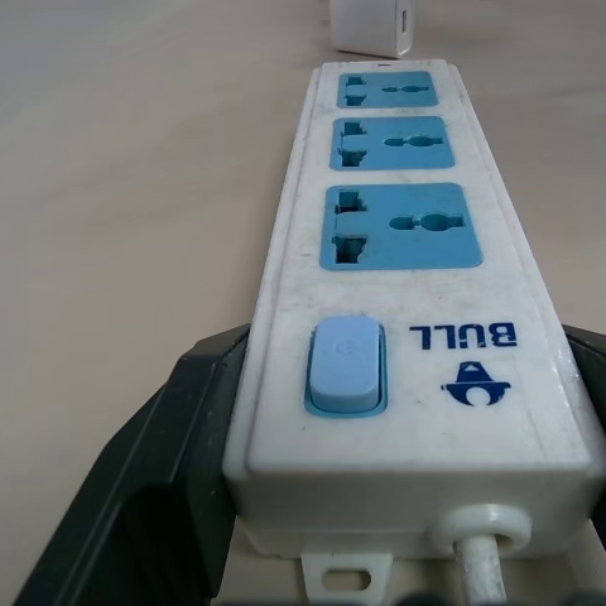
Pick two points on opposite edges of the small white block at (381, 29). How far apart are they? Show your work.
Real size ≈ 4.9 cm
Endpoints: (331, 29), (413, 29)
Size in pixels = 413 − 331 = 82 px
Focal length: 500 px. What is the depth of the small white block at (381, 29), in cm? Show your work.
Depth = focal length × real size ÷ size in pixels = 500 × 4.9 ÷ 82 = 29.9 cm
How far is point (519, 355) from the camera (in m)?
0.080
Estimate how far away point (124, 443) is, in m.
0.064
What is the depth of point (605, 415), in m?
0.072
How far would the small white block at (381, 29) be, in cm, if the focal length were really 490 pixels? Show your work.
Depth = focal length × real size ÷ size in pixels = 490 × 4.9 ÷ 82 = 29.3 cm
